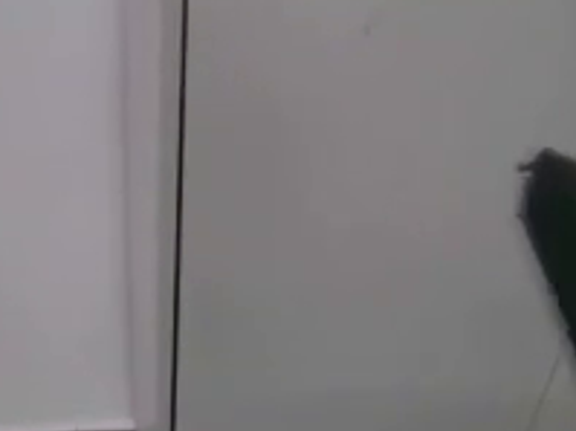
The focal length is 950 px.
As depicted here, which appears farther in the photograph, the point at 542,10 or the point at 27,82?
the point at 27,82

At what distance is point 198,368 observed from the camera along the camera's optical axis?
46.7 cm

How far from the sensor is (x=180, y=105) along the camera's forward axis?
367mm

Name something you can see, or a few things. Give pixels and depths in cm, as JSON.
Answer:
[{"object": "cabinet doors", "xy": [429, 261], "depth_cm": 45.8}]

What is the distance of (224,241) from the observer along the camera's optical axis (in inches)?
16.42

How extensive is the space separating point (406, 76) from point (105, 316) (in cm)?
44.5

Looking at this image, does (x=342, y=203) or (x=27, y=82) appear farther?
(x=27, y=82)

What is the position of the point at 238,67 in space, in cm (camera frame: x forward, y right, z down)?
(36.2, -2.0, -5.6)

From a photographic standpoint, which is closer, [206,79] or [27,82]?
[206,79]

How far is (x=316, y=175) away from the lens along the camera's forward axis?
406mm

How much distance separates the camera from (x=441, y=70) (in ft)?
1.273

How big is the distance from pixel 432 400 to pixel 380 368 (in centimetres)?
4.6

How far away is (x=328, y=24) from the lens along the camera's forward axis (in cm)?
36.2

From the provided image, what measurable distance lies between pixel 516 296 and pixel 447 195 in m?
0.084

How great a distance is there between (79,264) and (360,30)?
41.2 centimetres

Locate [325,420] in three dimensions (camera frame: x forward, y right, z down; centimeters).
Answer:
(52.3, 1.8, 11.2)

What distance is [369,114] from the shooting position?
392 mm

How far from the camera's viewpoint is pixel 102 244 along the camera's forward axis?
0.709 metres
